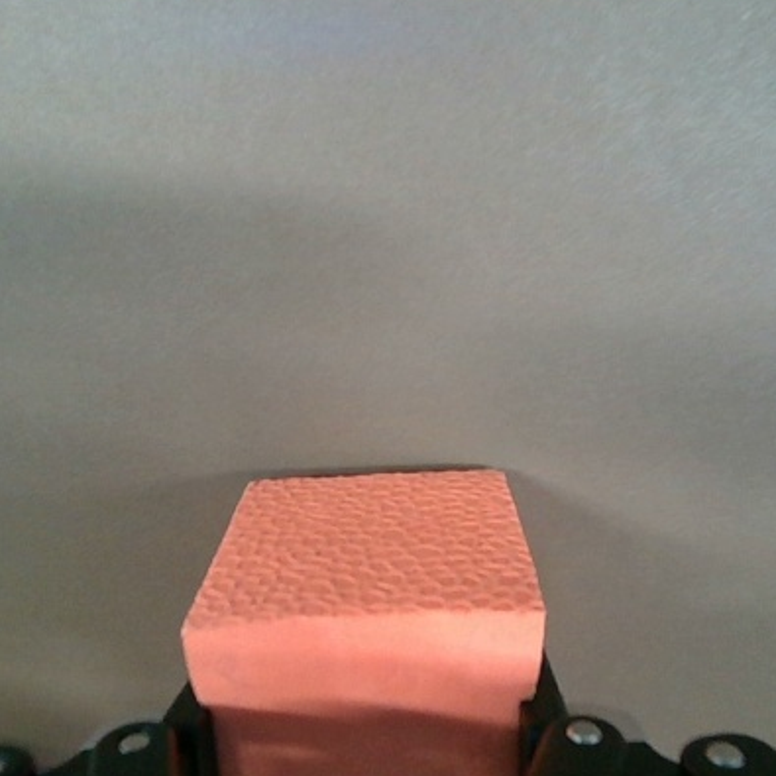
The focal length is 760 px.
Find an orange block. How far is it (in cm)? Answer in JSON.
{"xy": [366, 625], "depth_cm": 12.4}
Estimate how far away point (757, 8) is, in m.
0.154
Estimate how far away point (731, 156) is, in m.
0.162
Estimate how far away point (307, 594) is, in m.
0.130
